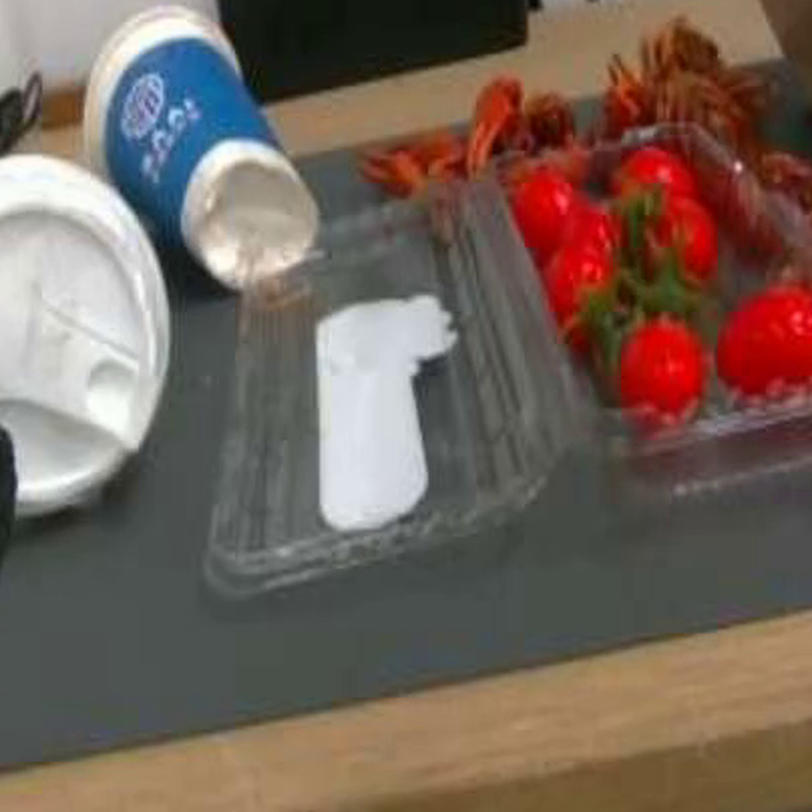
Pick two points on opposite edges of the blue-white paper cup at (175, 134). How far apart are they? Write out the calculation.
Actual span: about 13.3 cm
Endpoints: (118, 28), (253, 277)
Span in the image = sqrt((253 - 118)^2 + (277 - 28)^2) = 283 px
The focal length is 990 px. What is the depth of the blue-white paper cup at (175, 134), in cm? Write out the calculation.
Distance = focal length * actual span / span in the image = 990 * 13.3 / 283 = 46.5 cm
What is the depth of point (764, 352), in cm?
29.3
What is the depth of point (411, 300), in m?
0.401
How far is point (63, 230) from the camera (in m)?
0.309
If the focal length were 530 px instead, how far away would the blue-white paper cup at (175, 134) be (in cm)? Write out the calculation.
Distance = focal length * actual span / span in the image = 530 * 13.3 / 283 = 24.9 cm
